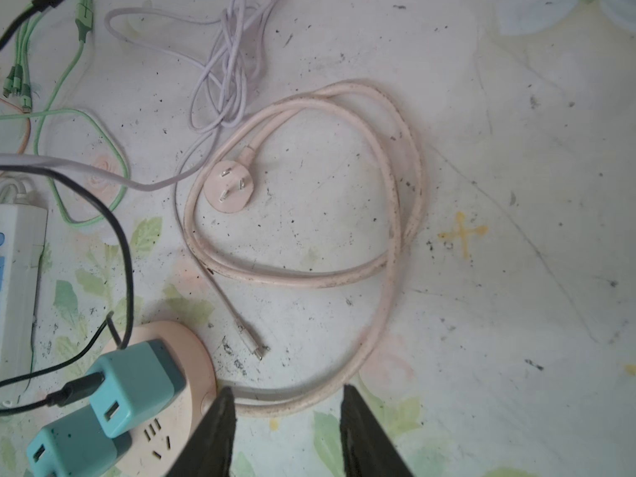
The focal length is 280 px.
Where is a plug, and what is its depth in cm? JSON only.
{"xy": [143, 378], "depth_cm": 17.2}
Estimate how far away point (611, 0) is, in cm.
15.6
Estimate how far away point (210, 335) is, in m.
0.226
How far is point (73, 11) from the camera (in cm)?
33.6
